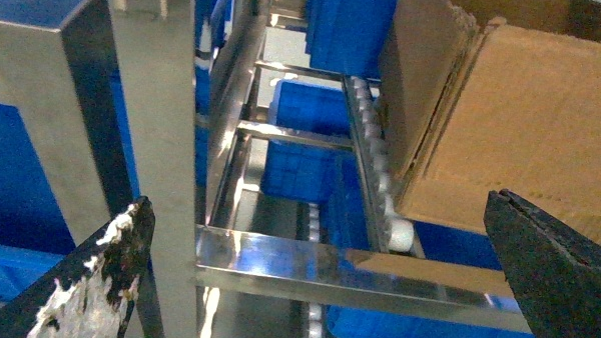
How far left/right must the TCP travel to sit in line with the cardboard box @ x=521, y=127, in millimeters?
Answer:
Best guess: 182 mm right.
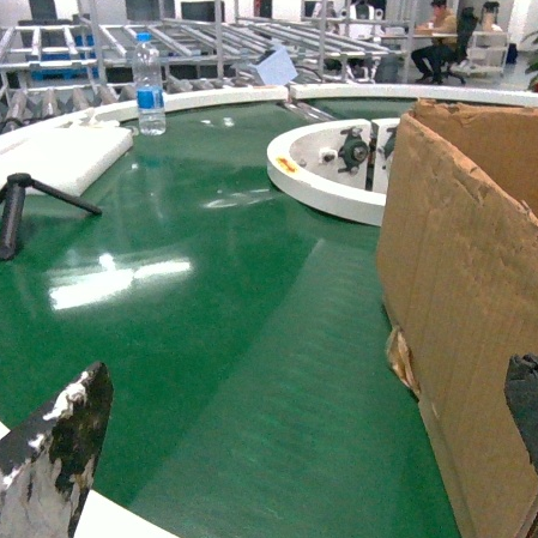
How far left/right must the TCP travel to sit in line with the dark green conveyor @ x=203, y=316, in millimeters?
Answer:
Best guess: 77 mm left.
